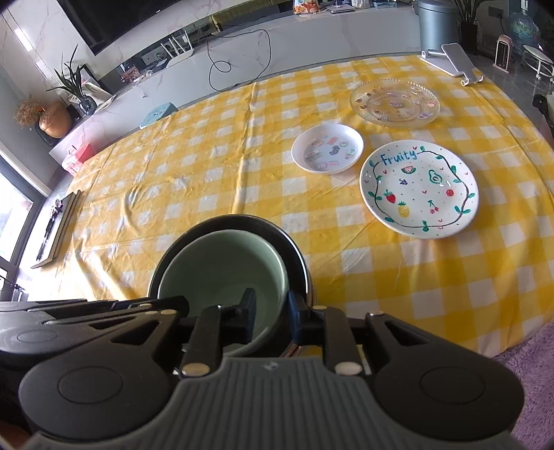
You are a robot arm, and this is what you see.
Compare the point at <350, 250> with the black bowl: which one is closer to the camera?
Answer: black bowl
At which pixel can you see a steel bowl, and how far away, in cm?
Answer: No steel bowl in this image
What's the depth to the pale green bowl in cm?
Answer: 17.6
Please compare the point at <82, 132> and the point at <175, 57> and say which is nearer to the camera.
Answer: point at <175, 57>
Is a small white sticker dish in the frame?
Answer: Yep
